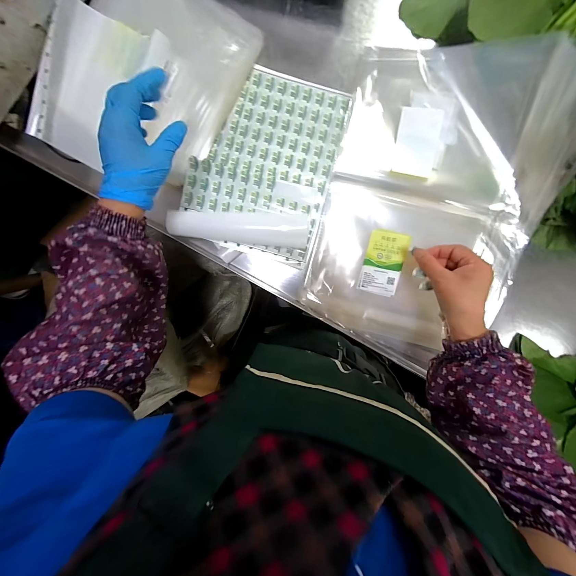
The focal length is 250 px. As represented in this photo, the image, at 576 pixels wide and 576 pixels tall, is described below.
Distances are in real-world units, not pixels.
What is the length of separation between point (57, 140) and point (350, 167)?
496mm

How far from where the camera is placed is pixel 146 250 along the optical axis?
0.294 metres

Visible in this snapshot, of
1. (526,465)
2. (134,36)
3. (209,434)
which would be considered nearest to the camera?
(209,434)

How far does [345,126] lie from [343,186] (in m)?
0.096

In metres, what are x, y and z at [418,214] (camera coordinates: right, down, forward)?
(0.211, -0.119, 0.412)

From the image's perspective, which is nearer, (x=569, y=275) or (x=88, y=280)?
(x=88, y=280)

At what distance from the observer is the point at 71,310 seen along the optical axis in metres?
0.273

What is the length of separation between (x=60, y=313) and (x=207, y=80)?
1.306 feet

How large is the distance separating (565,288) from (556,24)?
39.4 centimetres

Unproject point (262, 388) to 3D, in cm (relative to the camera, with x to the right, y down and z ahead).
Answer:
(-2.0, 7.8, 19.9)

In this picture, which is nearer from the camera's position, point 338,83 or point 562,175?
point 562,175

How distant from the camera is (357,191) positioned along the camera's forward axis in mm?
411

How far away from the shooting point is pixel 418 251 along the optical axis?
363 millimetres

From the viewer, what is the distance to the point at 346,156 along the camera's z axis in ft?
1.336

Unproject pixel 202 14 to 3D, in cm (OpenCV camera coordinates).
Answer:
(-13.5, -43.1, 40.1)

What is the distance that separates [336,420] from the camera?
18.1 cm

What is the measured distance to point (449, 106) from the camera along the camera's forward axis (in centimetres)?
38.1

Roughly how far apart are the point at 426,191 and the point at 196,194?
366mm

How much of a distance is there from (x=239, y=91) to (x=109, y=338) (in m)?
0.416

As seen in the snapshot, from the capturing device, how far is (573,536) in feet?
0.764

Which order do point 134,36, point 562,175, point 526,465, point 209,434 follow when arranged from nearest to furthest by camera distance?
point 209,434 < point 526,465 < point 562,175 < point 134,36

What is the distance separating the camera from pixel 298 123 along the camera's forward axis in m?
0.414
